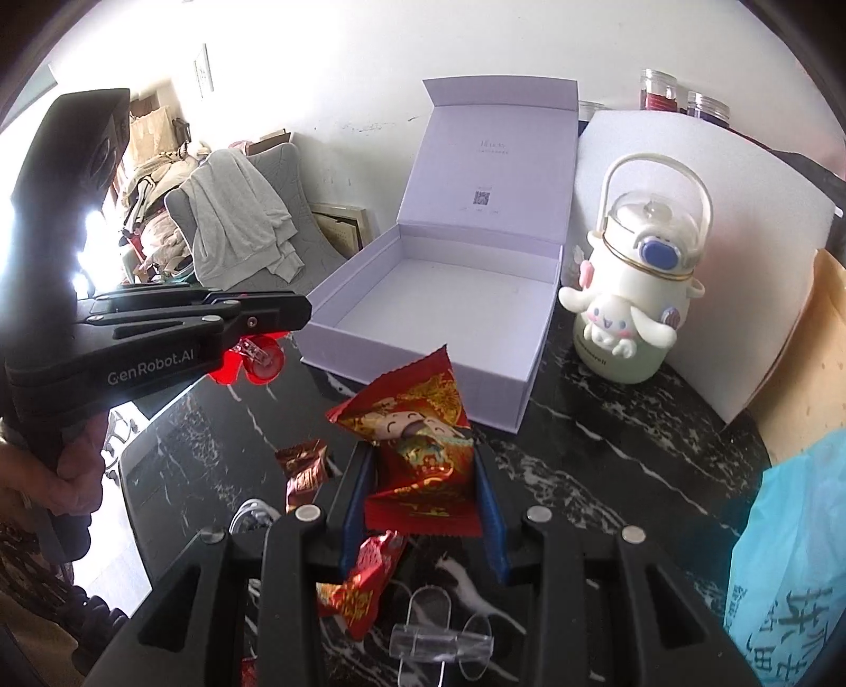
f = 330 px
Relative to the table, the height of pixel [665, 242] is 148 millimeters.
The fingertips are 103 millimeters off the table.
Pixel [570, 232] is 68 millimeters above the table.
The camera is 221 millimeters above the table.
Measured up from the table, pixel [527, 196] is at 103 millimeters.
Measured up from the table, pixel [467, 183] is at 110 millimeters.
